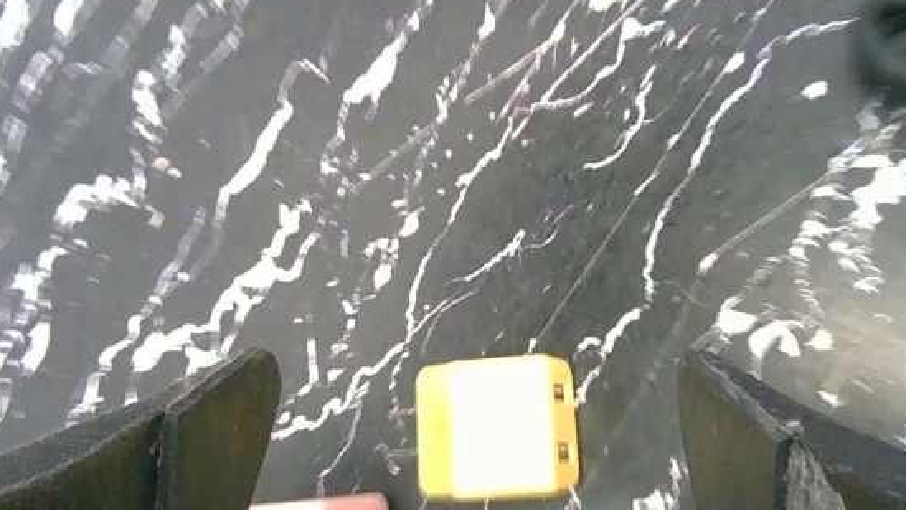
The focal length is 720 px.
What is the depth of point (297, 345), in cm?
28.7
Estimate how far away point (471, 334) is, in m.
0.253
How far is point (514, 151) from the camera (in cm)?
25.9
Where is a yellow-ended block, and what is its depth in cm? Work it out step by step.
Location: (495, 403)
Edges: (418, 429), (575, 425)
Span in the image = sqrt((575 - 418)^2 + (429 - 425)^2) = 157 px
Physical span ≈ 4.9 cm
Distance = focal length * physical span / span in the image = 720 * 4.9 / 157 = 22.5 cm
